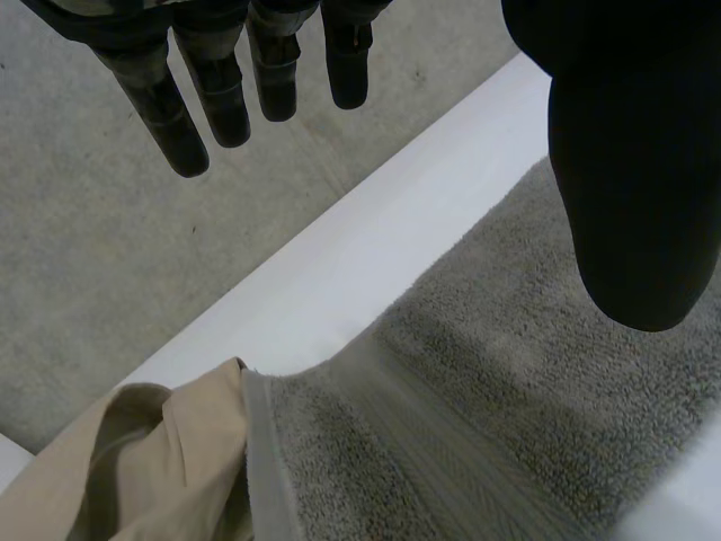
**Which one is more distant from the lens: pixel 79,338 or pixel 338,296? Reply in plain English.**
Between pixel 79,338 and pixel 338,296, the greater distance from the camera belongs to pixel 79,338.

**Please determine how far apart pixel 79,338 and pixel 108,212 are. Reply in plain English.**
Pixel 79,338 and pixel 108,212 are 177mm apart.

**Work out whether pixel 403,23 or pixel 85,55 is the more distant one. Reply in plain English.**
Of pixel 403,23 and pixel 85,55, the camera is farther from pixel 403,23.

**From this vantage point, how far off is pixel 21,143? Reply in plain English.**
In this image, the depth of pixel 21,143 is roughly 527mm.

**What's the depth of pixel 108,212 in this frame? Reply in plain English.**
Pixel 108,212 is at a depth of 578mm.

